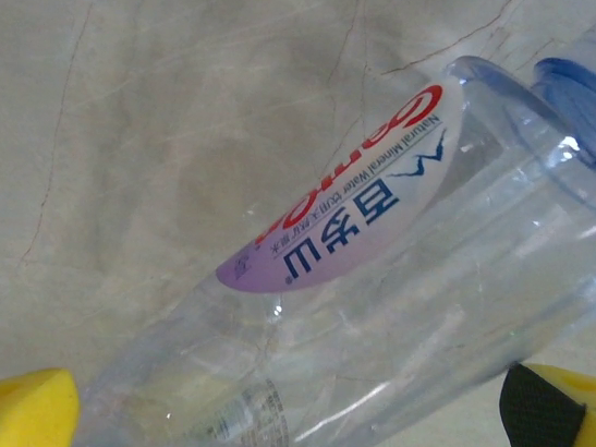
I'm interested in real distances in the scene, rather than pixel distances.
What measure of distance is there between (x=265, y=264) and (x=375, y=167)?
0.095 ft

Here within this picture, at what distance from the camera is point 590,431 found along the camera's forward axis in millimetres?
70

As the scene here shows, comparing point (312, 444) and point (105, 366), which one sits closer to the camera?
point (312, 444)

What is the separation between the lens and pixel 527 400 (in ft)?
0.281

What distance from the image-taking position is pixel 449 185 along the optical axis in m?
0.076

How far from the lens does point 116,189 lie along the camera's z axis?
129mm

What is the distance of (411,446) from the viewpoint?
0.151 metres

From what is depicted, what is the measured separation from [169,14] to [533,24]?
0.299 feet

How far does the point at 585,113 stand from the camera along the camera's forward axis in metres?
0.071

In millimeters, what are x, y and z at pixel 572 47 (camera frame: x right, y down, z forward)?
(48, -31, 77)

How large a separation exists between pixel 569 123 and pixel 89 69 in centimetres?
11.6

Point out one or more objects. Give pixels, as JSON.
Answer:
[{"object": "clear bottle", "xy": [375, 324]}]

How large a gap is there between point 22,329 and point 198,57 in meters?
0.116

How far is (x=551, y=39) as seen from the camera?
106mm

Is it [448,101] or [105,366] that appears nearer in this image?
[448,101]

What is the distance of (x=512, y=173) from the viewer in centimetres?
7.5

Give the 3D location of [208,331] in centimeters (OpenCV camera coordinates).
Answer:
(-2.0, 2.4, 9.4)

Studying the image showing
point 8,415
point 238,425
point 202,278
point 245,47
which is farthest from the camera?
point 202,278
